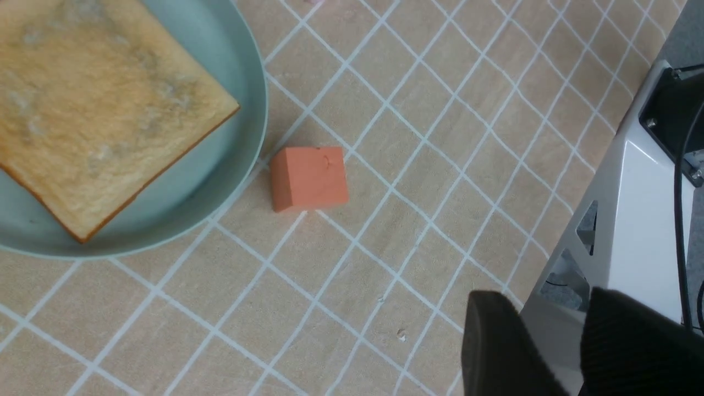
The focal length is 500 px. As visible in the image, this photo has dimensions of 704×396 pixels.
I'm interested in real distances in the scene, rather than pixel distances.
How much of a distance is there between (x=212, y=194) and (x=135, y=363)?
100 millimetres

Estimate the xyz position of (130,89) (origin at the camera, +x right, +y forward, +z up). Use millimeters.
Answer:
(-121, 268, 62)

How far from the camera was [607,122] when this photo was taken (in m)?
0.456

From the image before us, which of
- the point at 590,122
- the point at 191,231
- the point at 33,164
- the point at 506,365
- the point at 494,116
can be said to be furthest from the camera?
the point at 590,122

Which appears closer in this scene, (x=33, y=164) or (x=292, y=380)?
(x=33, y=164)

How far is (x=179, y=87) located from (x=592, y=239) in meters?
0.369

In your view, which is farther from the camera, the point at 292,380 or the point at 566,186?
the point at 566,186

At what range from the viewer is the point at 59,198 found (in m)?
0.248

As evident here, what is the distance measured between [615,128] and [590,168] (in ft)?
0.181

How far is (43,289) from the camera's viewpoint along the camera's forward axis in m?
0.255

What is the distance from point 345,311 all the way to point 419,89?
0.566 feet

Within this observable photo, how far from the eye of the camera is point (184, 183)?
29.0 centimetres

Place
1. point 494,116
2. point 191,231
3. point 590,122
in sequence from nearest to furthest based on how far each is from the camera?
point 191,231 < point 494,116 < point 590,122

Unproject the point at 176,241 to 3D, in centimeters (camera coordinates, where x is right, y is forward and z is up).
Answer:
(-10.2, 28.4, -2.1)

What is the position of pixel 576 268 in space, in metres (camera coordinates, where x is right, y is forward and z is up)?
(0.198, 0.445, -0.058)

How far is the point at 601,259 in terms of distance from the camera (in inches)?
17.61

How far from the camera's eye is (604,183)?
0.457m

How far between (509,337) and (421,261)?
0.862 feet

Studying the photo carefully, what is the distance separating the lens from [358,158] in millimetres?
342

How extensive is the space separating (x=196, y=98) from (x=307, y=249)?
0.113 meters

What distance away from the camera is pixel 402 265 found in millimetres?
345

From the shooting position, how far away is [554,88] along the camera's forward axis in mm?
433

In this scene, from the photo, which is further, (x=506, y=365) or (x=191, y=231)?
(x=191, y=231)
